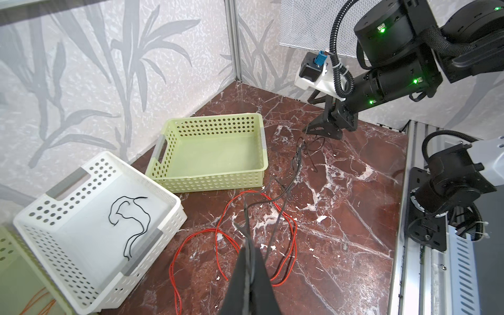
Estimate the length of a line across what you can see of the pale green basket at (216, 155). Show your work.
True span ≈ 22.2 cm
Edges: (202, 116), (208, 190)
Span in the image = sqrt((208 - 202)^2 + (190 - 116)^2) = 74 px
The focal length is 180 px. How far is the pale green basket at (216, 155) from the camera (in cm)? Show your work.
Depth = focal length * true span / span in the image = 180 * 22.2 / 74 = 54.0 cm
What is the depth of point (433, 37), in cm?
21.5
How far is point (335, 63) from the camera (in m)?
0.275
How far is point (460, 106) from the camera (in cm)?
52.7
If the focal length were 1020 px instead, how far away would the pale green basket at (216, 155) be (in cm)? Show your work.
Depth = focal length * true span / span in the image = 1020 * 22.2 / 74 = 306.0 cm
